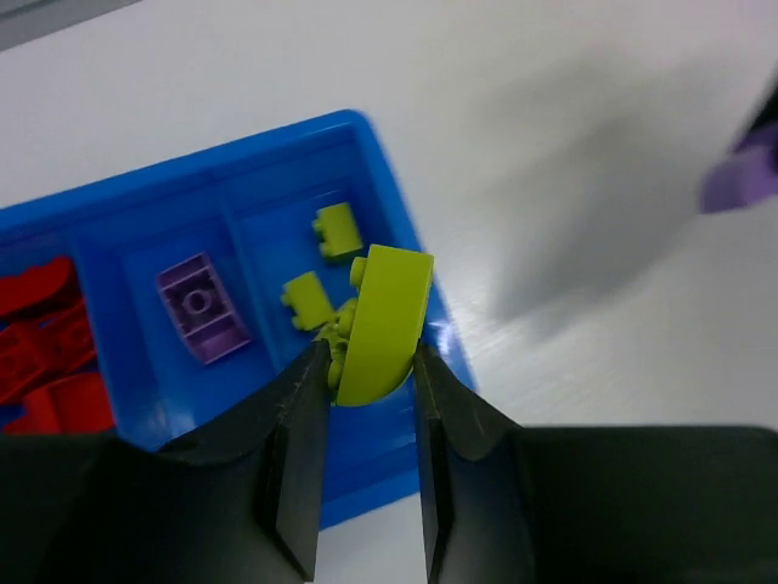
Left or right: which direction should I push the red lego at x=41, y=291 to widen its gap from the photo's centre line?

Left

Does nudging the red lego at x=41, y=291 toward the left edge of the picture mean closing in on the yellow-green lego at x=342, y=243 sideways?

No

